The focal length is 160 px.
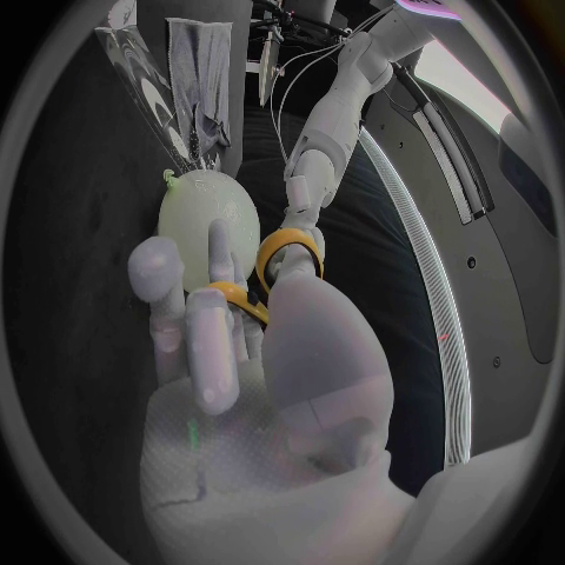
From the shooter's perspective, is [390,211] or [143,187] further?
[390,211]

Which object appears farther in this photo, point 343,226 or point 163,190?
point 343,226

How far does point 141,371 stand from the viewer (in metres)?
0.179

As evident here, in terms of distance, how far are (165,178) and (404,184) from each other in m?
2.206

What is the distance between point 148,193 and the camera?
0.550ft

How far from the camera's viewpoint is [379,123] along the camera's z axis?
5.364 ft

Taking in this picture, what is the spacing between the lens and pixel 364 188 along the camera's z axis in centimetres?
152.1

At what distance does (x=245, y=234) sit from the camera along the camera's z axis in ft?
0.666

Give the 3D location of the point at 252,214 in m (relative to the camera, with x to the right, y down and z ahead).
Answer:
(-0.037, -0.077, 0.218)

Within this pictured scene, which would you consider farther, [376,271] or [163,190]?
[376,271]

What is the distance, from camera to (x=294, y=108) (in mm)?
1909

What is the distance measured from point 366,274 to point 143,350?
1.277 m

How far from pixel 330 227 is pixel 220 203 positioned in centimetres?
114.3

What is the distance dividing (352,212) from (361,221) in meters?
0.111

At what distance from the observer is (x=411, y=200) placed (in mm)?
1322

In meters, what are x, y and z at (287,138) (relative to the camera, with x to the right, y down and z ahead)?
(0.108, -1.344, 1.570)

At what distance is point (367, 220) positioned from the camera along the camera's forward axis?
4.368 feet
